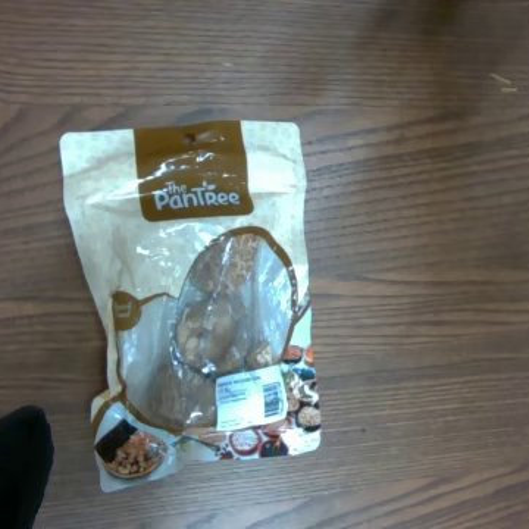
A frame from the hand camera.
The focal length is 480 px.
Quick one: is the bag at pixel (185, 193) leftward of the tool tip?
yes
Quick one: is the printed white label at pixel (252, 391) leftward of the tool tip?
yes
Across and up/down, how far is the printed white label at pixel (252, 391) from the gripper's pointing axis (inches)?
1.1 in to the left / 5.5 in down
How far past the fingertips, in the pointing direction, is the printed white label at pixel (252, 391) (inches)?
6.9 in
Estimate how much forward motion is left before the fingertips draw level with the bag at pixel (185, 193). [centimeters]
21.5 cm
